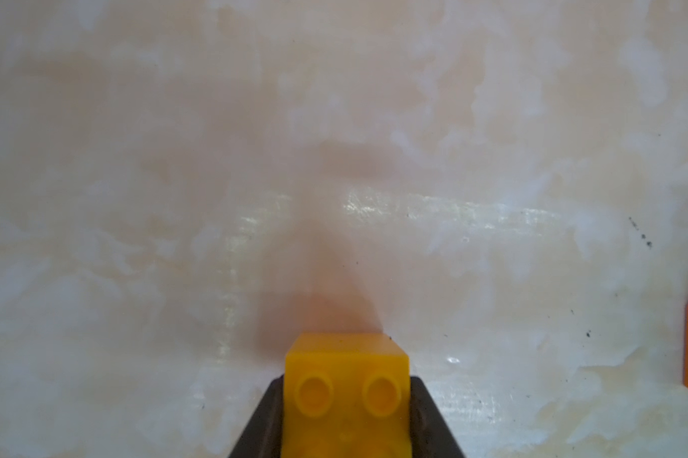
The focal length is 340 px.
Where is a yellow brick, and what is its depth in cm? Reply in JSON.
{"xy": [346, 447], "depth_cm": 7.8}
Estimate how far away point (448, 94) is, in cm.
12.1
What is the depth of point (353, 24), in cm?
11.7
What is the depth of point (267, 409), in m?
0.08
